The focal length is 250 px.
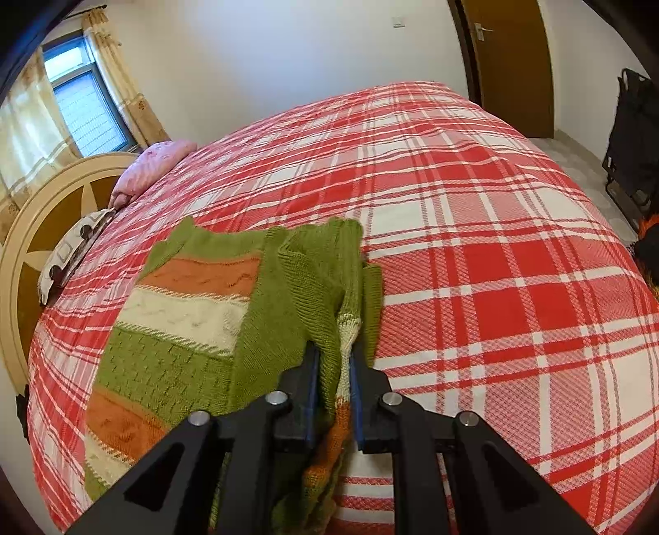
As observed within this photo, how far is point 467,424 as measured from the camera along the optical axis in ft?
0.193

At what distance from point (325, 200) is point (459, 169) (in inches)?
5.82

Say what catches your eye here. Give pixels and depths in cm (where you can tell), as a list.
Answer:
- sweater [198,313]: 14.3 cm
- bed [474,247]: 15.6 cm
- window [89,111]

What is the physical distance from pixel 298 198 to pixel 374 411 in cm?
25.3

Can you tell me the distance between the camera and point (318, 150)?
1.245ft

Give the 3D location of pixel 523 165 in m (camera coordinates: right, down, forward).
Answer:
(0.212, -0.130, 0.198)

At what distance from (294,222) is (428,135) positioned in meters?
0.240

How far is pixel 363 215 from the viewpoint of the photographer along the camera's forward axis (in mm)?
218

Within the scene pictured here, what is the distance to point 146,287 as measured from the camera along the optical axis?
0.173 m

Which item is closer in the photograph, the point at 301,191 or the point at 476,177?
the point at 476,177

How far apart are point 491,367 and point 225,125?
242.3 cm

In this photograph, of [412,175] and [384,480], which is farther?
[412,175]

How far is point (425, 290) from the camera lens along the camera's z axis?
0.149 metres

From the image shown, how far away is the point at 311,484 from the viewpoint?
0.079 meters

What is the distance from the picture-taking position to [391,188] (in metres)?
0.234

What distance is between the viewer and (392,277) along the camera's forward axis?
0.538ft

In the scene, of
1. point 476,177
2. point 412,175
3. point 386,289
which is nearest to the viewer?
point 386,289

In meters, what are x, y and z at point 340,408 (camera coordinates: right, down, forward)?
(0.003, 0.052, 0.097)
